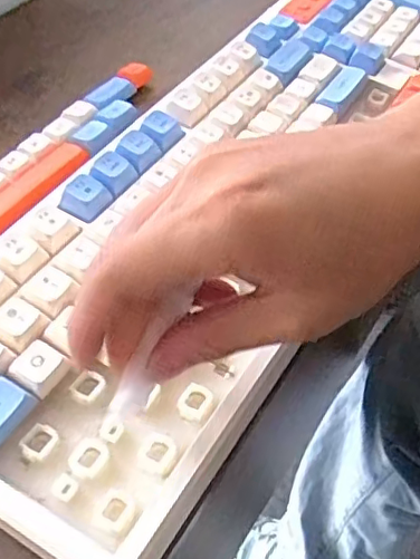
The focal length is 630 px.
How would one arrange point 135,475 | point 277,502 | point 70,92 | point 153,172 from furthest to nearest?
point 277,502, point 70,92, point 153,172, point 135,475

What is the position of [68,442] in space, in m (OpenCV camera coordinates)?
(-0.051, 0.059, 0.247)

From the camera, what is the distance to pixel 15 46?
44.9 centimetres

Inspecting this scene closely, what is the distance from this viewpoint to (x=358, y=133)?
0.203 meters

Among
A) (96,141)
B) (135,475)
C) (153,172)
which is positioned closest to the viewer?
(135,475)

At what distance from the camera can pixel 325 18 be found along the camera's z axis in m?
0.392

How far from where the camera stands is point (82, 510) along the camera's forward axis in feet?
0.762

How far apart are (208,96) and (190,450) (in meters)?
0.196

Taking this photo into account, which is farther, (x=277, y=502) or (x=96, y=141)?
(x=277, y=502)

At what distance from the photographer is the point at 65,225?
28.9 centimetres

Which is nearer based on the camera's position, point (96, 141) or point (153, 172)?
point (153, 172)

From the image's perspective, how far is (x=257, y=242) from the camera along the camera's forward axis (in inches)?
7.08

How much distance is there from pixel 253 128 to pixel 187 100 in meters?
0.039

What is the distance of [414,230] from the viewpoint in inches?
7.79

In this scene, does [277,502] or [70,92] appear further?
[277,502]

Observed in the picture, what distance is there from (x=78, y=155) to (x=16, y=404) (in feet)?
0.524

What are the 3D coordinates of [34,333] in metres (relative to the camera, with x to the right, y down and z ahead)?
(-0.067, 0.020, 0.261)

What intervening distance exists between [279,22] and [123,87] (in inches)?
4.23

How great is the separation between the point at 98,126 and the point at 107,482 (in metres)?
0.210

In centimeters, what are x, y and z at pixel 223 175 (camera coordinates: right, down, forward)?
(0.5, -3.1, 18.7)

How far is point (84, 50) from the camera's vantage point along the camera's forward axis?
1.461 feet

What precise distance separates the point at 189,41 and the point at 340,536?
0.591 metres

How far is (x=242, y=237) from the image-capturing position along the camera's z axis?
0.179m
